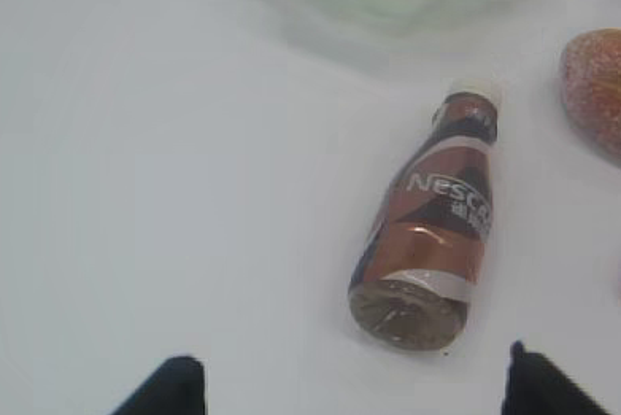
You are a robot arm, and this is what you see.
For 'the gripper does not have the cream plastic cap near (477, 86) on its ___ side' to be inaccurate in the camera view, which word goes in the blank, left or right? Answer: right
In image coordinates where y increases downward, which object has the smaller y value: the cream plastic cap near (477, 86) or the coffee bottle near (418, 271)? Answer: the cream plastic cap
